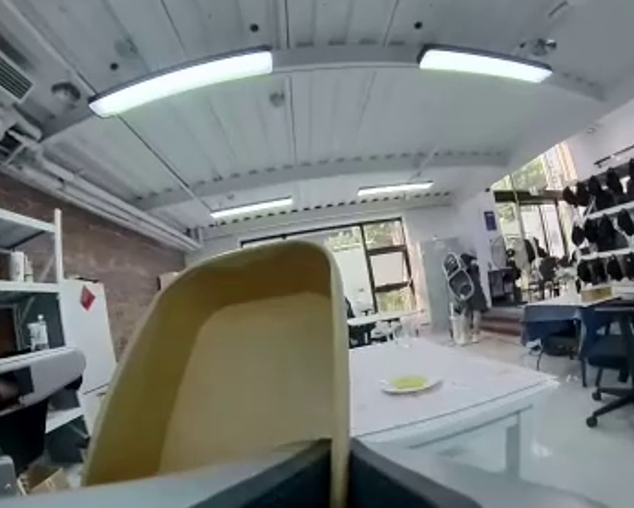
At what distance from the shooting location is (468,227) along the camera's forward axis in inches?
212.24

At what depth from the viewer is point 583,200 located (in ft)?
7.536

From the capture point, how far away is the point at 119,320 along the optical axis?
10.047 feet

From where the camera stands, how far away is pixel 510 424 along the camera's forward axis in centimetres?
39.2

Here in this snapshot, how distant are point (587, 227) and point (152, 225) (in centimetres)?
558.4

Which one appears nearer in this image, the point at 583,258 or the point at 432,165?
the point at 583,258

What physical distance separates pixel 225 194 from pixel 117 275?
183.8 cm

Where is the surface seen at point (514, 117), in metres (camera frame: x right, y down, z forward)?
(2.524, -1.901, 3.062)

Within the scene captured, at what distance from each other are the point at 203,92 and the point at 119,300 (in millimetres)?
2668

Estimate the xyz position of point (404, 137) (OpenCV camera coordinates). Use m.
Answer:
(1.151, -1.594, 3.585)

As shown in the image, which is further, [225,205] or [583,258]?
[225,205]

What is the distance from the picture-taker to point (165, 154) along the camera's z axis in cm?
297.7

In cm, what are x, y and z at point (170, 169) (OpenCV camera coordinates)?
(-172.6, -104.6, 313.3)

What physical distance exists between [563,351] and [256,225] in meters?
5.132

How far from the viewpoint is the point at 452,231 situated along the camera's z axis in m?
5.381

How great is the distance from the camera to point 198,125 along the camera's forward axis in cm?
267.2

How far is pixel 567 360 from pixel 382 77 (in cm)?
342.4

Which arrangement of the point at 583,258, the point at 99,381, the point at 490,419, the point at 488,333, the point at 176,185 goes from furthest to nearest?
1. the point at 488,333
2. the point at 176,185
3. the point at 583,258
4. the point at 99,381
5. the point at 490,419

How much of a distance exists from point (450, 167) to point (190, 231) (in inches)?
186.92

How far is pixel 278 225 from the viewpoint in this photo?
531.3cm

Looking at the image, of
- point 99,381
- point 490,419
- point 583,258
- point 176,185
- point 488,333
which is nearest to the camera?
point 490,419

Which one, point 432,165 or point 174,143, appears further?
point 432,165

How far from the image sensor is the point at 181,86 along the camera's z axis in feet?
5.481
